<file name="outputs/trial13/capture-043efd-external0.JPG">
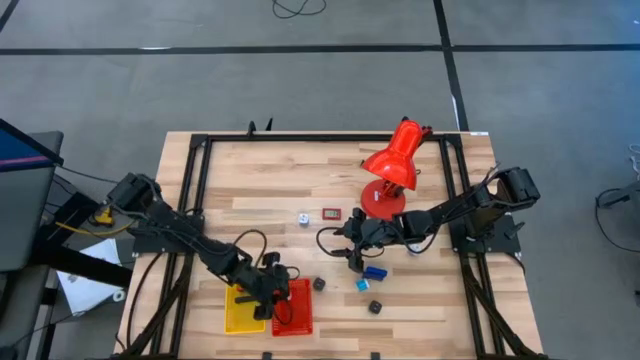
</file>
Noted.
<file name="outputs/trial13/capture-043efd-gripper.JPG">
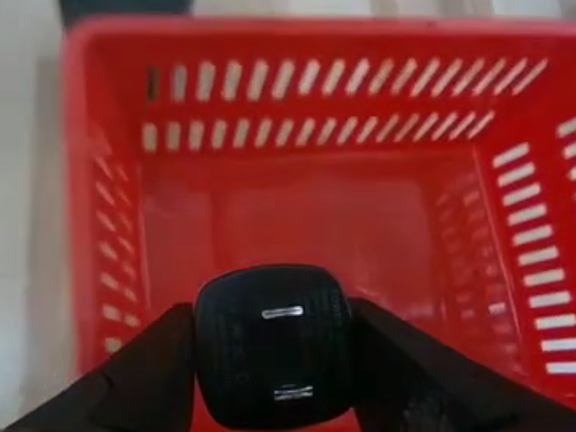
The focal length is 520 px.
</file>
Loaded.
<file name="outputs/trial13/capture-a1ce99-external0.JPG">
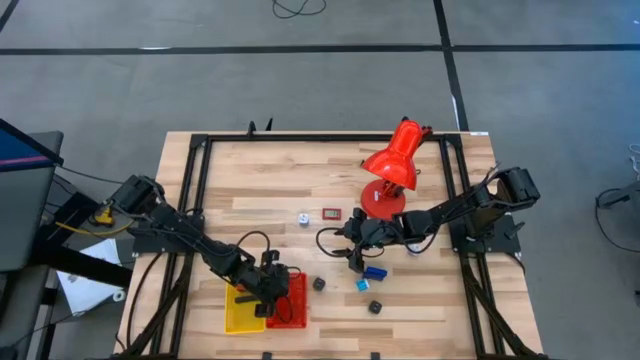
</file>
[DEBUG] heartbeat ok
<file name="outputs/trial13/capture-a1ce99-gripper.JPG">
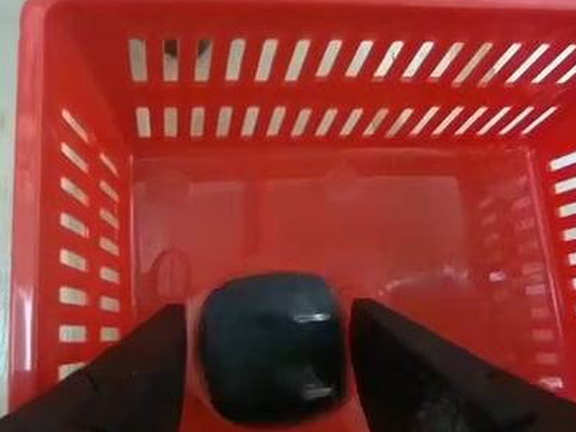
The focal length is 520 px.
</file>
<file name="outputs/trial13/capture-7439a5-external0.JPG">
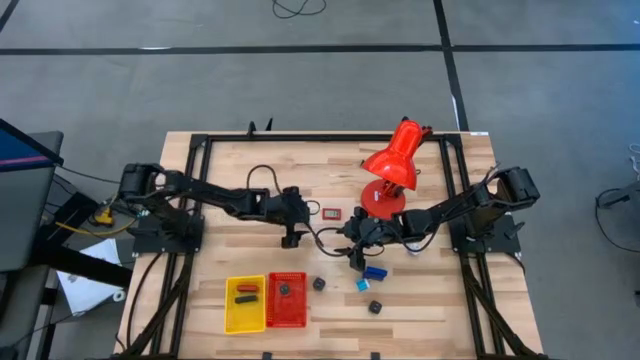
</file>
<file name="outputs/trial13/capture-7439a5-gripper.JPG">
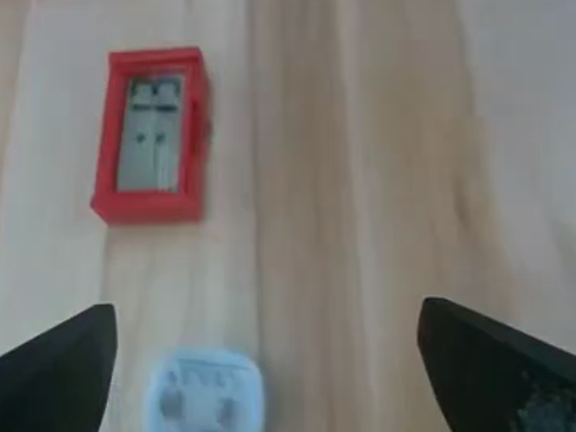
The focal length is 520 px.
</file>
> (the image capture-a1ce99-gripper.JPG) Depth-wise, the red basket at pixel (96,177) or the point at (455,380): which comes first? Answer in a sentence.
I'd say the point at (455,380).
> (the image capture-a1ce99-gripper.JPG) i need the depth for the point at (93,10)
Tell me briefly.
Depth: 9.3 centimetres.
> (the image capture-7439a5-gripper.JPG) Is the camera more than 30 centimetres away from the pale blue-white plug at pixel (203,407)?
no
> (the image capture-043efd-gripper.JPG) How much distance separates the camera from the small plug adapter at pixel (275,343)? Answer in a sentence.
I'd say 9.2 centimetres.
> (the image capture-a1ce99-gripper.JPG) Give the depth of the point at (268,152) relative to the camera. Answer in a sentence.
I'd say 15.1 centimetres.
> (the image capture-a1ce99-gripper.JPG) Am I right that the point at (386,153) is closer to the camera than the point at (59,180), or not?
no
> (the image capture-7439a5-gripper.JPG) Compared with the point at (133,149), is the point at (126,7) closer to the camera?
no
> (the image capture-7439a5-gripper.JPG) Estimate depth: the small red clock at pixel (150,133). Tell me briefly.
Somewhere near 17.8 centimetres.
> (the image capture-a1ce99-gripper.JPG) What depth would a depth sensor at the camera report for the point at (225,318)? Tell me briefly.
10.0 centimetres.
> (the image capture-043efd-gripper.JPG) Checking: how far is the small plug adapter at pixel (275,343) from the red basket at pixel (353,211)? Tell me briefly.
approx 9.3 centimetres
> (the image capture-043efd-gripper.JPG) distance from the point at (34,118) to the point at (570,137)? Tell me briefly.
Roughly 16.6 centimetres in a straight line.
